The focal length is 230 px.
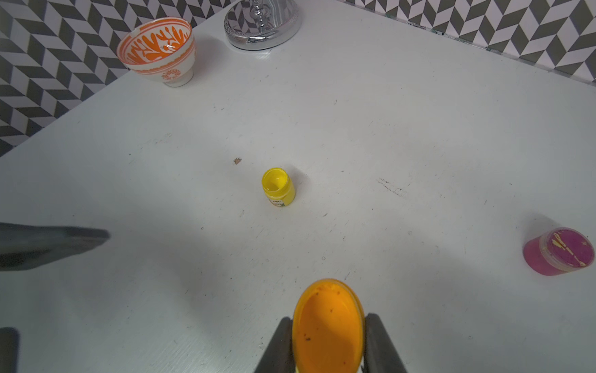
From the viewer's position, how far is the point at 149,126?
0.378 metres

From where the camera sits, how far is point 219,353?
209 millimetres

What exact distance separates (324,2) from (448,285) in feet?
1.849

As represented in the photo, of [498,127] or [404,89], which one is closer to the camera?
[498,127]

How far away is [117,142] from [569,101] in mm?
671

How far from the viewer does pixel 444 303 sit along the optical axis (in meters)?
0.200

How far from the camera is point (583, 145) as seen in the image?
0.864 ft

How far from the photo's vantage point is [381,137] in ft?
1.012

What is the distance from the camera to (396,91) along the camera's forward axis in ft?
1.151

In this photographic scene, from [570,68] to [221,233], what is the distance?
51.9 cm

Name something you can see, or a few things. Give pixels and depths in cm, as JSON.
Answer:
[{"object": "open yellow jar", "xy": [278, 187], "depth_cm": 26.5}, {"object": "open orange paint jar", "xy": [328, 338], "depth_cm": 8.1}]

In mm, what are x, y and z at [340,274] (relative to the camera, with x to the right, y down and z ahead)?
(45, 85, 226)

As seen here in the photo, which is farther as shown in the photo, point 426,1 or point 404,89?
point 426,1

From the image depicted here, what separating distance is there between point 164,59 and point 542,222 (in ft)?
1.729

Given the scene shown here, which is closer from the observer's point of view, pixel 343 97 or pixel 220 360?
pixel 220 360

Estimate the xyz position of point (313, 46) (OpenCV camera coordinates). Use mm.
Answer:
(32, -244, 437)

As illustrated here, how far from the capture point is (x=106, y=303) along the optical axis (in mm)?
249

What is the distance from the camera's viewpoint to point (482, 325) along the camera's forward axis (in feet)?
0.612
